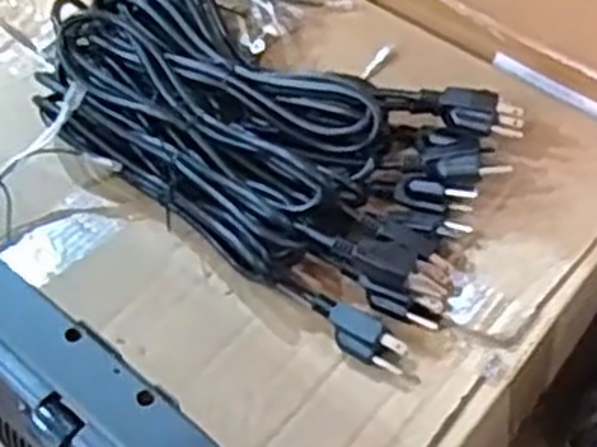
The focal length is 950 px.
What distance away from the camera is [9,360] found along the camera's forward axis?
1.452 feet

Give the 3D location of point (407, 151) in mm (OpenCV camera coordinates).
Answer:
(72, -48, 632)

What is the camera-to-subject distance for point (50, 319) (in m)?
0.452

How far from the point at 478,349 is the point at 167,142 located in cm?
24.1

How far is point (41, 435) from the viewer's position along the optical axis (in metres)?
0.427

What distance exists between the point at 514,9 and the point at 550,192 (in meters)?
0.119

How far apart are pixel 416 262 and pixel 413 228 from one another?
0.076 ft

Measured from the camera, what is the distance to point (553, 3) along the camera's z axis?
57.8 centimetres

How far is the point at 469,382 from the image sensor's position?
544 mm

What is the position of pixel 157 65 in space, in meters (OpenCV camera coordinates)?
(-0.094, -0.106, 0.638)

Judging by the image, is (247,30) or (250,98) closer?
(250,98)

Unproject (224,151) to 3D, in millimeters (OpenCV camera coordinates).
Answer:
(-48, -47, 622)

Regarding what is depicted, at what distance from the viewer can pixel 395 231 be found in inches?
23.22

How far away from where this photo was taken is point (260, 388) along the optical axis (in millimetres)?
570

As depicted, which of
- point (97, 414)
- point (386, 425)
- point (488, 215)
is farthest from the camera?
point (488, 215)

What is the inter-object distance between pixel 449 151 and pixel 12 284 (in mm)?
280

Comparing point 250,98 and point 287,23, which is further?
point 287,23

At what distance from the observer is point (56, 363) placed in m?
0.438

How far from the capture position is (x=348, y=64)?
0.686m

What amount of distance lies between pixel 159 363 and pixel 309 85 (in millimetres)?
204

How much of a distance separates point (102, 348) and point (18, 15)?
401 millimetres

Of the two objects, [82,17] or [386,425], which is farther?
[82,17]

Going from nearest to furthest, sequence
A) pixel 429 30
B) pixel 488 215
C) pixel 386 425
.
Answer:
pixel 386 425
pixel 488 215
pixel 429 30
